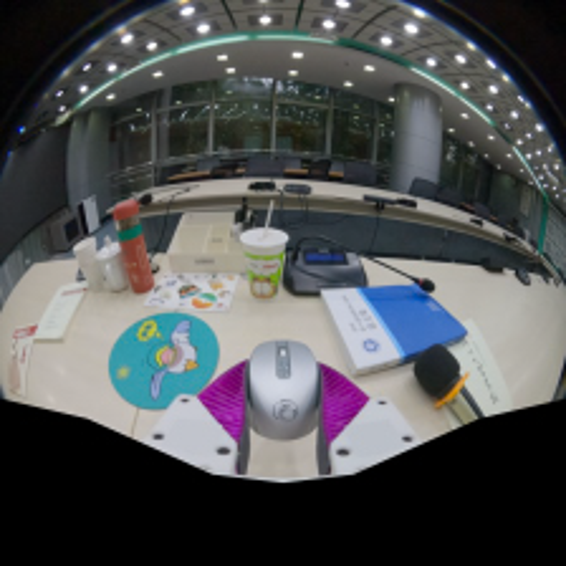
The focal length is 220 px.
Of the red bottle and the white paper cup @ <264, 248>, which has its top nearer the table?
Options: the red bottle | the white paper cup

the white paper cup

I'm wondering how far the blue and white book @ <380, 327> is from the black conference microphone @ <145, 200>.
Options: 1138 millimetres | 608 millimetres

608 millimetres

